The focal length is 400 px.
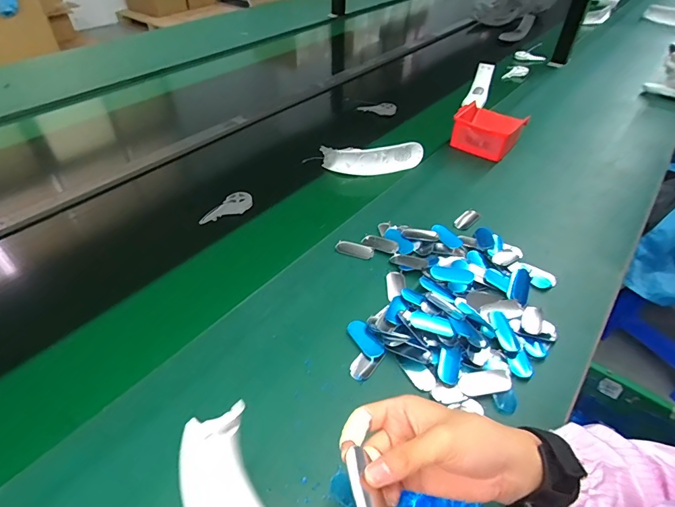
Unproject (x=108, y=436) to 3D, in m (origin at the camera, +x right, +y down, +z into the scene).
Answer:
(-0.230, 0.184, 0.407)

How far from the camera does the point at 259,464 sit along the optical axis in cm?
38.8

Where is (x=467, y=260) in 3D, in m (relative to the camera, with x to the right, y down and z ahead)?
(0.185, 0.010, 0.576)

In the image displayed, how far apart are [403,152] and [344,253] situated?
0.291 metres

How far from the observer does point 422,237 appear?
617 mm

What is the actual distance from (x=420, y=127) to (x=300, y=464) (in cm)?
104.2

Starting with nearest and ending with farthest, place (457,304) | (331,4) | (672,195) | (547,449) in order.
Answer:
(547,449), (457,304), (672,195), (331,4)

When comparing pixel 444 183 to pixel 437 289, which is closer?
pixel 437 289

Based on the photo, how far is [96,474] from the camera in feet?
1.239

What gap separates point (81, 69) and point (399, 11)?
1709 mm

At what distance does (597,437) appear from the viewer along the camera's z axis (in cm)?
33.1

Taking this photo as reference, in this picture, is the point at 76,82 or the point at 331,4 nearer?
the point at 331,4

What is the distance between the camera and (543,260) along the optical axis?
599 mm

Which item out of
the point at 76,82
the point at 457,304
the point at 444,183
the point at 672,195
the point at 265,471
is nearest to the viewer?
the point at 265,471

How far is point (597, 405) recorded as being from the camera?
0.671 meters

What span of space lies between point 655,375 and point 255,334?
1288 mm

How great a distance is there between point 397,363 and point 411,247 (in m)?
0.194

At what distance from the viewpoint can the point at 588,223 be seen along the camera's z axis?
65.8 cm

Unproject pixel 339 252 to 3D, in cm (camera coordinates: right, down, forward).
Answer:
(0.4, -0.2, 61.0)

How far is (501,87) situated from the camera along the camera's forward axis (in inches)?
43.29

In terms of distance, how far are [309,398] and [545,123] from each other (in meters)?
0.971

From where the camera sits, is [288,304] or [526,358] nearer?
[526,358]

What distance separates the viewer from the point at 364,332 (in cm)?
50.0
